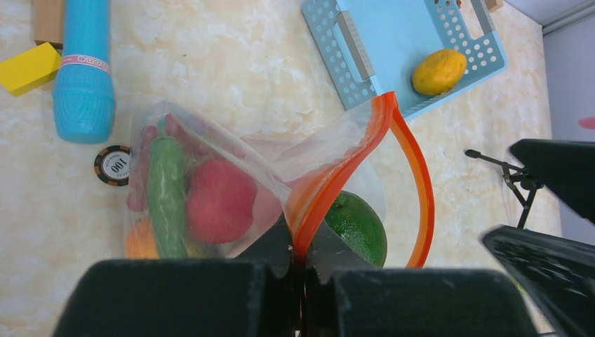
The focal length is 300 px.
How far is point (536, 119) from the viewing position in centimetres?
67.7

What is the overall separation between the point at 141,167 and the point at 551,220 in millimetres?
784

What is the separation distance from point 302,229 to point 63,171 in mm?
278

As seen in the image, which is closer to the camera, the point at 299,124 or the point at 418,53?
the point at 299,124

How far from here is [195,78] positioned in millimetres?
337

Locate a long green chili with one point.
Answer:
(166, 197)

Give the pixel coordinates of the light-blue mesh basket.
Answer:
(403, 31)

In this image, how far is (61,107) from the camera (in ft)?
0.804

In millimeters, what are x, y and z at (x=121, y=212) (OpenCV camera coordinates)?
(-172, 42, 286)

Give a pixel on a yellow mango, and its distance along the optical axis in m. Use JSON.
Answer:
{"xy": [438, 70], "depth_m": 0.449}

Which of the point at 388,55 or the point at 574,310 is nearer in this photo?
the point at 574,310

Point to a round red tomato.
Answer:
[219,200]

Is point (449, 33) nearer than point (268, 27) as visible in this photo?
No

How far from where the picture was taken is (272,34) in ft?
1.281

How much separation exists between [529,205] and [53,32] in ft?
2.345

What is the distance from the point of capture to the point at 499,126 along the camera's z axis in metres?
0.602

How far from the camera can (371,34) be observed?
1.537ft

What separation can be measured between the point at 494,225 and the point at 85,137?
0.623 m

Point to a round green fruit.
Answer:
(358, 225)

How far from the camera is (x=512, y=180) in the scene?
1.841 feet

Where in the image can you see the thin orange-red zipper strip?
(424, 190)

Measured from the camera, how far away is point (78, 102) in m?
0.248

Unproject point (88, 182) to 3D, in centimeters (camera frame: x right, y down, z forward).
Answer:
(-19.8, 1.3, 27.7)
